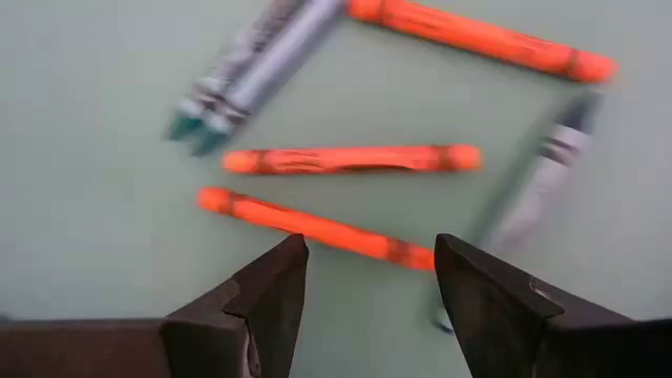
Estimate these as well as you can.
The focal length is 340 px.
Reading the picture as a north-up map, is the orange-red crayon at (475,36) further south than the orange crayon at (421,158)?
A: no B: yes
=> A
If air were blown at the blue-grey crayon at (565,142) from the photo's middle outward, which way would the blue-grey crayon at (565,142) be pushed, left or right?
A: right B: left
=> A
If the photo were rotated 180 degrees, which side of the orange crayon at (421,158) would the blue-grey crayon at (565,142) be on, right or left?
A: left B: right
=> A
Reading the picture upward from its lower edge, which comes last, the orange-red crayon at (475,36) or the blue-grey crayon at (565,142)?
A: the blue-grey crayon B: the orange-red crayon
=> B
